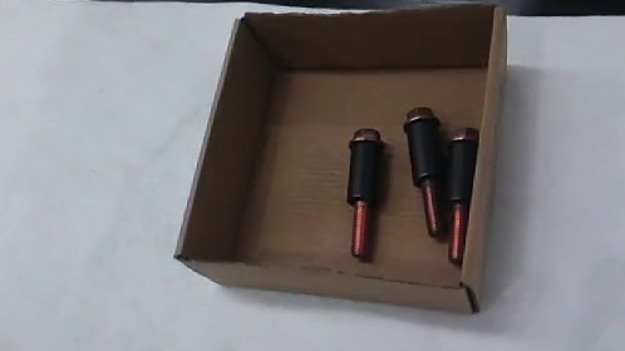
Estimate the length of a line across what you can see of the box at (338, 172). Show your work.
True size ≈ 15.5 cm
Edge pixels: (325, 294), (357, 13)
Size in pixels = √((357 - 325)² + (294 - 13)²) = 283 px
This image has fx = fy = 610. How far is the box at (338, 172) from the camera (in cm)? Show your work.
Depth = focal length × true size / size in pixels = 610 × 15.5 / 283 = 33.4 cm
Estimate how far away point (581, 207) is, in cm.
31.4
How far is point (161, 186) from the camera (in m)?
0.39
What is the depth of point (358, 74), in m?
0.38
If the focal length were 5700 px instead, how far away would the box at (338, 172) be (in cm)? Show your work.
Depth = focal length × true size / size in pixels = 5700 × 15.5 / 283 = 312.2 cm
